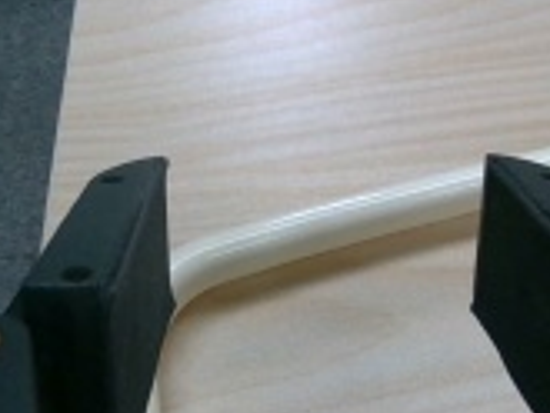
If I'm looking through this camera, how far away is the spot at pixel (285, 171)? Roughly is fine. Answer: around 8 inches
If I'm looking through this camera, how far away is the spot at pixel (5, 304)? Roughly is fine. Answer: around 36 inches
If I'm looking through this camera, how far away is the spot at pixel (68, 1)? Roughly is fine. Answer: around 51 inches
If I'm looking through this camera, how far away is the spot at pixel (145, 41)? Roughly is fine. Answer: around 9 inches
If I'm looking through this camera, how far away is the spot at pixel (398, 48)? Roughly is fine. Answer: around 9 inches
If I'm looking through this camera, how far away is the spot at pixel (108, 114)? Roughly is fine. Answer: around 8 inches
